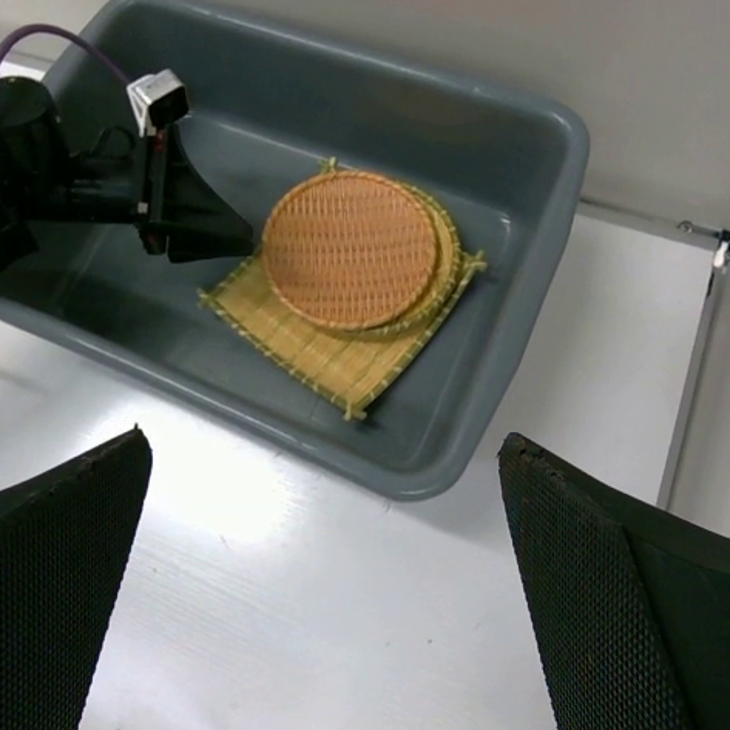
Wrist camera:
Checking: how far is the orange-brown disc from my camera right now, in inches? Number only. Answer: 25.3
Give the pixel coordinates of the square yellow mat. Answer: column 334, row 366
